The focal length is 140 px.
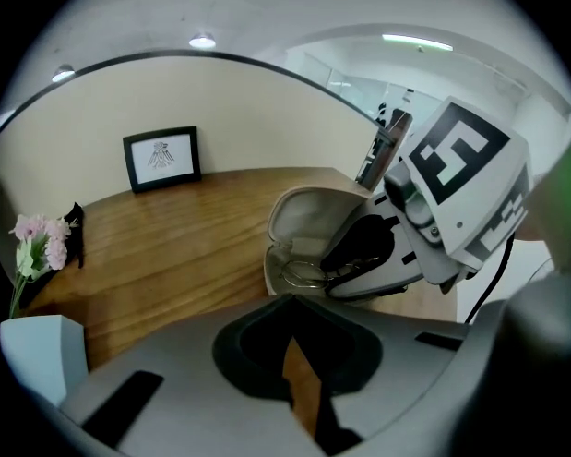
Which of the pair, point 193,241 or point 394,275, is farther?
point 193,241

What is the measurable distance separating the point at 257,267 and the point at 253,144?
1.034 ft

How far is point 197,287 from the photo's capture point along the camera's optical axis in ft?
0.45

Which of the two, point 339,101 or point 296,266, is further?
point 339,101

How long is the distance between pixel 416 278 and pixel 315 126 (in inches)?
18.88

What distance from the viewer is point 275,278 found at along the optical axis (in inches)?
6.31

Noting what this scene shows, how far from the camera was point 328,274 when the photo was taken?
0.17m

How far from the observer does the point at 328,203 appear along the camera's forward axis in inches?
6.65

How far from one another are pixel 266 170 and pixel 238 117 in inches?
6.30

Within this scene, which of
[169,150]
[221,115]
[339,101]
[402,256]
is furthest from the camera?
[339,101]

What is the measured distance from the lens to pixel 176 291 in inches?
4.96

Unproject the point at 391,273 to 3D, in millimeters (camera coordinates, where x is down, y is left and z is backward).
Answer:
(36, -84, -91)

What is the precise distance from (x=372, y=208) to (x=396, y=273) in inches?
2.92

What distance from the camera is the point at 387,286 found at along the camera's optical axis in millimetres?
90

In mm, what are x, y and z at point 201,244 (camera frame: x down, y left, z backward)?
(22, 115, -175)

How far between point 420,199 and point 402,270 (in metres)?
0.06

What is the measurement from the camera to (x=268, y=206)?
26.7 cm

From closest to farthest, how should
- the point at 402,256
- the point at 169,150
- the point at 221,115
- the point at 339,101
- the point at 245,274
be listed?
the point at 402,256 < the point at 245,274 < the point at 169,150 < the point at 221,115 < the point at 339,101

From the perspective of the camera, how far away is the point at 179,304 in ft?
0.39

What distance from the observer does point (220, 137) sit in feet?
0.89

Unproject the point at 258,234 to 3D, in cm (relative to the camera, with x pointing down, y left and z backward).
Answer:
(0.9, 4.1, -21.1)

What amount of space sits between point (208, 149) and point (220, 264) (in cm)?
27.2

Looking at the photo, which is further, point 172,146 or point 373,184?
point 373,184
